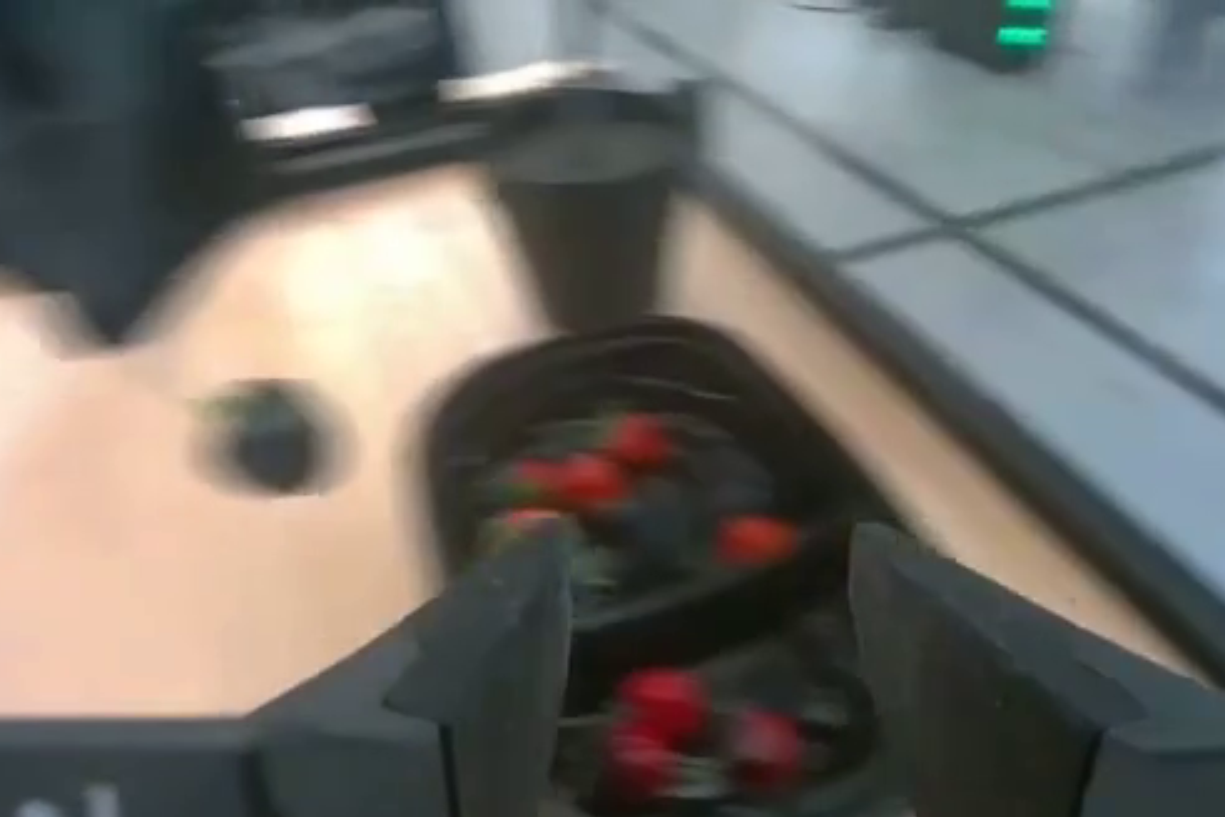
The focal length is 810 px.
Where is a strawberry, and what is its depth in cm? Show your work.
Position in the image: (663, 693)
Endpoints: (633, 675), (706, 727)
Apparent size = sqrt((706 - 633)^2 + (727 - 675)^2) = 90 px
Actual size: about 2.9 cm
Distance = focal length * actual size / apparent size = 810 * 2.9 / 90 = 26.1 cm
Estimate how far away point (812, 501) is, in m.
0.315
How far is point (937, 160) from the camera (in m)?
2.593
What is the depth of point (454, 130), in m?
0.659
